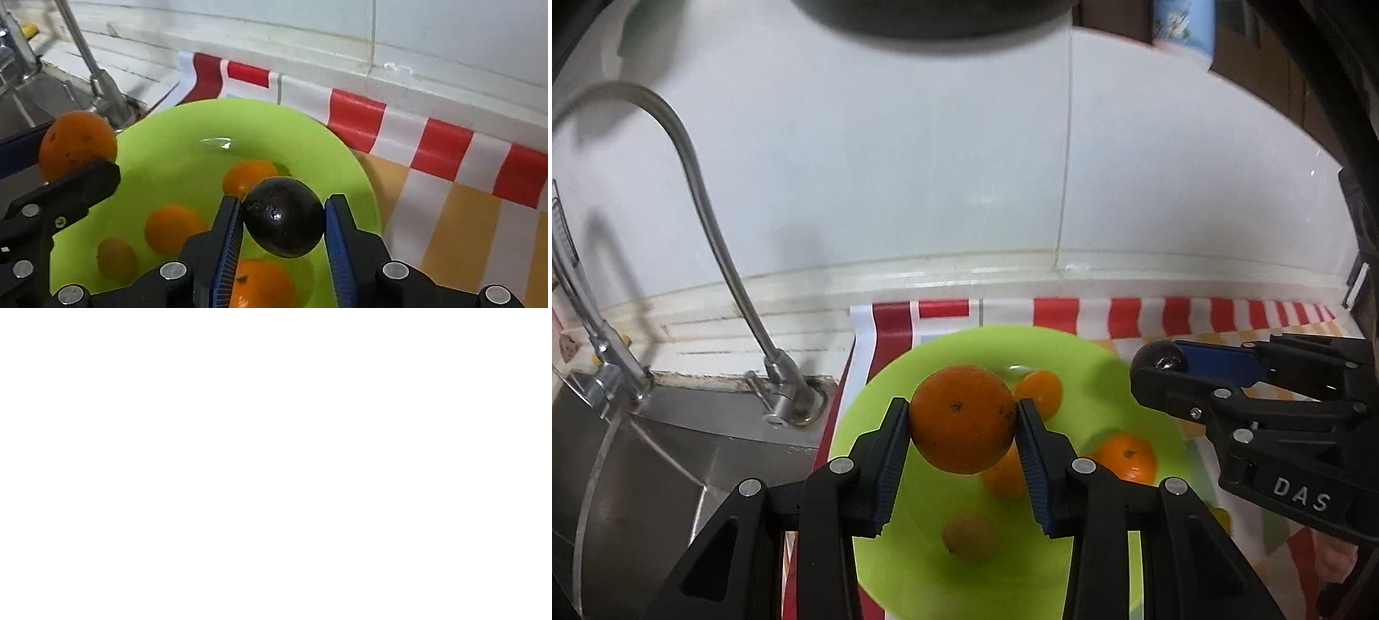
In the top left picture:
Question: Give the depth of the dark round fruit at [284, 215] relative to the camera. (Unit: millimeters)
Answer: 112 millimeters

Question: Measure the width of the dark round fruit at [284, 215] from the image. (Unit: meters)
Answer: 0.030 meters

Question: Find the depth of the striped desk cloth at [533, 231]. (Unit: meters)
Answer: 0.175 meters

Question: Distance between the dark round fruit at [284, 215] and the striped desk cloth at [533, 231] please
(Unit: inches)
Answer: 7.1 inches

